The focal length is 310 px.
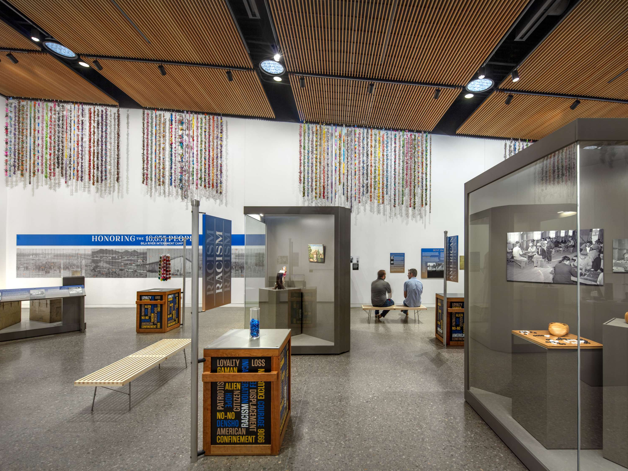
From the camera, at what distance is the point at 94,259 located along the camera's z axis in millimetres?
8985

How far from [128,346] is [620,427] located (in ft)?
20.7

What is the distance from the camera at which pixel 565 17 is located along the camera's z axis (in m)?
4.24

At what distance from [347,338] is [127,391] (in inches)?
125

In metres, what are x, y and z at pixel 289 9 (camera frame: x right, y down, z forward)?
(-0.34, -3.15, 4.33)

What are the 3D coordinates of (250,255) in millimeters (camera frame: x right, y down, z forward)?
(-1078, 337, 5321)

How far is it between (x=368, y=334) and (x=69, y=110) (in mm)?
10111

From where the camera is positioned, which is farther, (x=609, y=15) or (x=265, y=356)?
(x=609, y=15)

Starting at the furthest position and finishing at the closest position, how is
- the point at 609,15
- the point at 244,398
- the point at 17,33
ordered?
the point at 17,33 → the point at 609,15 → the point at 244,398

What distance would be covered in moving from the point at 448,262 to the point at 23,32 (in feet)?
28.1

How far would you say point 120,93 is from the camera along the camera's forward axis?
8.25 meters

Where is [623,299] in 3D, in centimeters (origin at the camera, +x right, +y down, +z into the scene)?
(200, 42, 203)

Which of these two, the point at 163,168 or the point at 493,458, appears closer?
the point at 493,458

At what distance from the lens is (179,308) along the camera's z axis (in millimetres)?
7275

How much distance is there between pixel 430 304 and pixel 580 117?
6011mm

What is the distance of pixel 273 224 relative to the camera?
17.8 ft

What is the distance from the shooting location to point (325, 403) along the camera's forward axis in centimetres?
341

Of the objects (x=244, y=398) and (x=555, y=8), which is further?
(x=555, y=8)

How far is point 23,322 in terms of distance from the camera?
6375mm

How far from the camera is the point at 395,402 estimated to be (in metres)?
3.46

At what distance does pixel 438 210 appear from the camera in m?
9.36

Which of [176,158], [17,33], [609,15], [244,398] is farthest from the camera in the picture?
[176,158]

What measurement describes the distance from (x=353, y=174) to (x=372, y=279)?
3.12m
